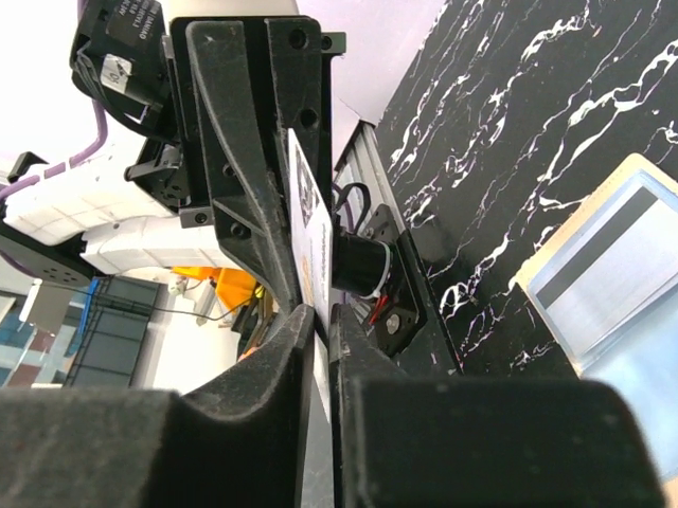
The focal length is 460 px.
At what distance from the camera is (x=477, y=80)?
0.455 m

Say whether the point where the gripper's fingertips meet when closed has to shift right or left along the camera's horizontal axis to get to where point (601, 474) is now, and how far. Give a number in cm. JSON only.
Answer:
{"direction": "right", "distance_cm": 2.3}

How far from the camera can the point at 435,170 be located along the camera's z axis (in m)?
0.478

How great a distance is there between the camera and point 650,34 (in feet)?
0.920

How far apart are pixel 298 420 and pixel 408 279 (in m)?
0.366

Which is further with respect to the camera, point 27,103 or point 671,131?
point 27,103

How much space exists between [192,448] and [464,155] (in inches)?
17.00

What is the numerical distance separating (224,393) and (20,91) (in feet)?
2.550

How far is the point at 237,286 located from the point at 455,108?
632 millimetres

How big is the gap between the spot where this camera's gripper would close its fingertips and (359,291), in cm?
33.4

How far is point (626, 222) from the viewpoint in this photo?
0.802 ft

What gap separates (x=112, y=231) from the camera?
464 mm

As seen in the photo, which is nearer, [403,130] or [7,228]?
[7,228]

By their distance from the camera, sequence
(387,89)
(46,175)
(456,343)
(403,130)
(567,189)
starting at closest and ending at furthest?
(567,189), (456,343), (46,175), (403,130), (387,89)

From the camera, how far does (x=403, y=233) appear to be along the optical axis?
497 millimetres

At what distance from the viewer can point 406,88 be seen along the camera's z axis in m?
0.620

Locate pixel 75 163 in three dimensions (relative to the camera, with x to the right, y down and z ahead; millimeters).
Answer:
(-229, -79, 400)

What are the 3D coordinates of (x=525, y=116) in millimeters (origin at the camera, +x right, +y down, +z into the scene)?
(151, -111, 368)

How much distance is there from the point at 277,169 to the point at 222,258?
0.293 m

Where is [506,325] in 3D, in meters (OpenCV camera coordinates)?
(0.117, 0.050, 0.318)

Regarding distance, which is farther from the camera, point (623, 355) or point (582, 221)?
point (582, 221)

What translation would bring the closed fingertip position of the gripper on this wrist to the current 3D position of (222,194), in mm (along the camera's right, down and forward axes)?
(-48, -47, 65)

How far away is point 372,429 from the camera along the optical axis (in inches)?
1.25

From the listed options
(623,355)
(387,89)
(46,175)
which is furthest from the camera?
(387,89)

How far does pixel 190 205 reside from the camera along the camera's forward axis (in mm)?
231

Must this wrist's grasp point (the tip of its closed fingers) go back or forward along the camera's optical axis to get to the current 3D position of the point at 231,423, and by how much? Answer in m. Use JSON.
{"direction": "back", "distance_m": 0.105}

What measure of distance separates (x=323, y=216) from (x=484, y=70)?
1.302 ft
